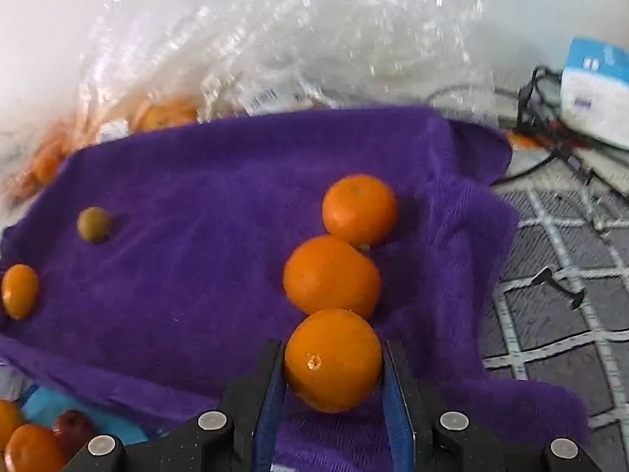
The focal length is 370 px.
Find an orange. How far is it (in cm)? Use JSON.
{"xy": [333, 353], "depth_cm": 10.1}
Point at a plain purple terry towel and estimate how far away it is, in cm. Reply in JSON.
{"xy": [143, 323], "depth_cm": 18.7}
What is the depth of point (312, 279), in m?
0.151
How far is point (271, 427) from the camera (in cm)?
8.2
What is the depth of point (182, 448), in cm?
6.5
